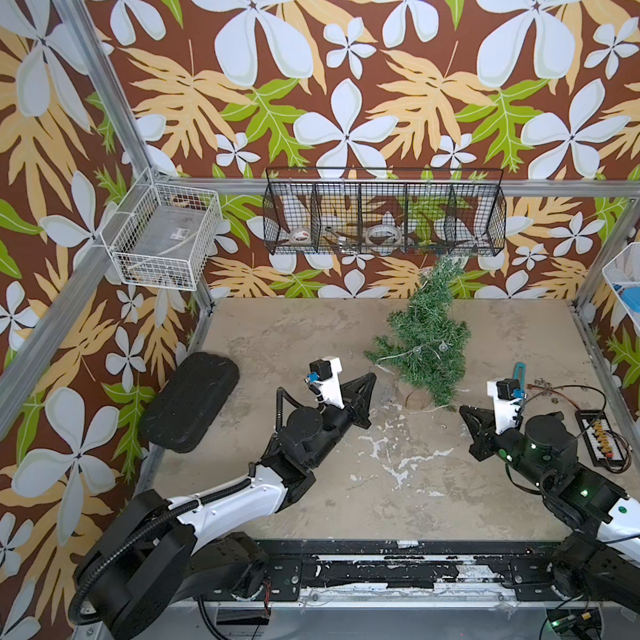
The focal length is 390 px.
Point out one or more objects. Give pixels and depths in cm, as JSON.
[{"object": "small green christmas tree", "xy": [427, 344], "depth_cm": 78.6}, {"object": "white square wire basket", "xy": [164, 234], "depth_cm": 87.5}, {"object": "black oval case", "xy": [182, 412], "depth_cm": 91.1}, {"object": "black tray with parts", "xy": [597, 425], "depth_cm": 94.7}, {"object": "black base rail", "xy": [495, 569], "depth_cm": 77.4}, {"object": "vertical aluminium frame post", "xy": [639, 203], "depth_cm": 97.7}]
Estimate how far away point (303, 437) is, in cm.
59.7
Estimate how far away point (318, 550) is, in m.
0.811
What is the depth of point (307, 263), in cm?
116.1
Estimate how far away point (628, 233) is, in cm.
104.4
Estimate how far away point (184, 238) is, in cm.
86.8
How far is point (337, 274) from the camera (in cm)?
119.7
